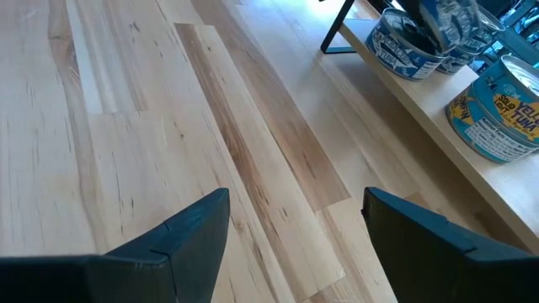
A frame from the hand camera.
Between the blue-labelled tin at (402, 50) and the silver-lidded tuna tin at (482, 40), the one farther from the gripper's fingertips is the silver-lidded tuna tin.
Direction to move the gripper sideways, away from the blue-and-white tin at (461, 57): left.
